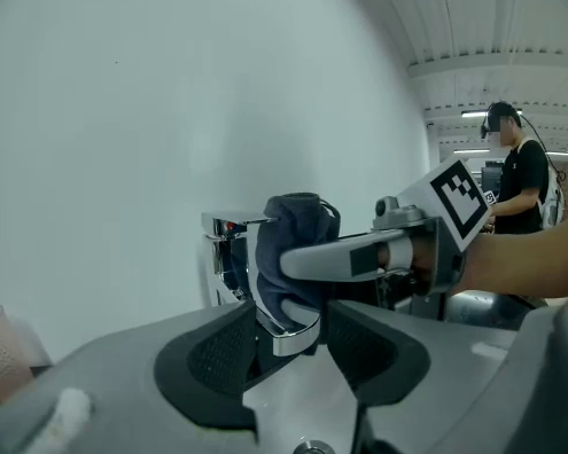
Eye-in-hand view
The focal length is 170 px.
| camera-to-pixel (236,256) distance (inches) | 7.0 |
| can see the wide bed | No. |
